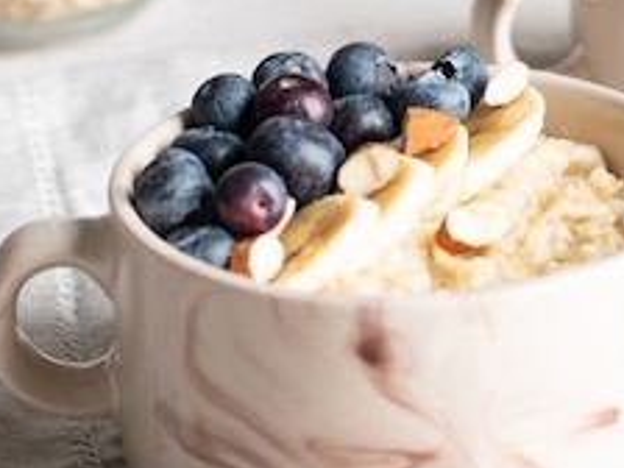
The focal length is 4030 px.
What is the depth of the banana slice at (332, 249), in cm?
84.8
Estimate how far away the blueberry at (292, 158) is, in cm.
86.6
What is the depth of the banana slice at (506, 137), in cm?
89.2
